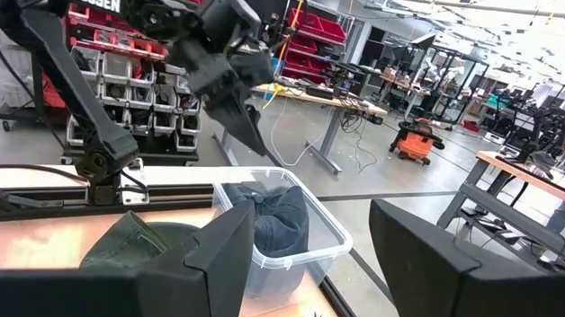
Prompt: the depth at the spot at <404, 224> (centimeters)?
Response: ~8.1 cm

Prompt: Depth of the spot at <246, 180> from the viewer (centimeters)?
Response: ~61.3 cm

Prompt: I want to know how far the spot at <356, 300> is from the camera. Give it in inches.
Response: ~66.7 in

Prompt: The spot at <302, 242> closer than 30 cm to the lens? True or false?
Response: false

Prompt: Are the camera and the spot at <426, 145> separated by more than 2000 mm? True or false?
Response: true

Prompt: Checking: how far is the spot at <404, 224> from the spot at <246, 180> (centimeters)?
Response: ~54.4 cm

